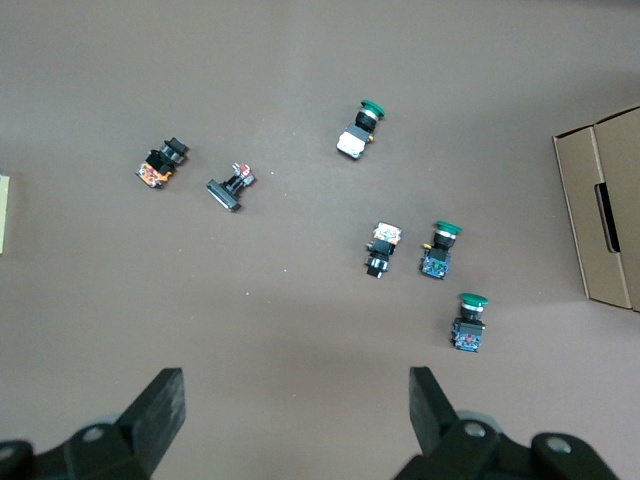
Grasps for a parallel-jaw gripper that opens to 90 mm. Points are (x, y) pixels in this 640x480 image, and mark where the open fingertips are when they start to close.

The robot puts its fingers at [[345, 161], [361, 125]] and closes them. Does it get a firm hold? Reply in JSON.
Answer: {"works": false, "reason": "blocked"}

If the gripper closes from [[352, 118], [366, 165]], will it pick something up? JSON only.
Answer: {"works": false, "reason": "blocked"}

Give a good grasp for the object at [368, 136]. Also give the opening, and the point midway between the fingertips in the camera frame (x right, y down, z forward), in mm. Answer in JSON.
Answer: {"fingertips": [[336, 133], [370, 153]], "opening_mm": 56, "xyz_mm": [44, -142, 557]}

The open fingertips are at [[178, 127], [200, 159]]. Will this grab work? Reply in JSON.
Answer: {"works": false, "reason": "slips"}

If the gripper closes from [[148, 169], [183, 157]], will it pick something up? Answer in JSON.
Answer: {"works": false, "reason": "too_narrow"}

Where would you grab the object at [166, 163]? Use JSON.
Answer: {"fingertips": [[154, 190], [184, 139]]}

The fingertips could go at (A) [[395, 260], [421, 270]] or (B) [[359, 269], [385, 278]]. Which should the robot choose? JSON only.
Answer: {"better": "B", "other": "misses"}

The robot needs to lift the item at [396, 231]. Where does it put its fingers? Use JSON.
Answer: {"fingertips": [[362, 243], [397, 257]]}

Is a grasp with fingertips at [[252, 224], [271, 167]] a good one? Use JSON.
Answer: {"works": false, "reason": "misses"}

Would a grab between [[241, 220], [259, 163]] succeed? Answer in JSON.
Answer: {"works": false, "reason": "slips"}

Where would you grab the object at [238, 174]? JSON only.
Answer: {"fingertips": [[225, 214], [246, 158]]}

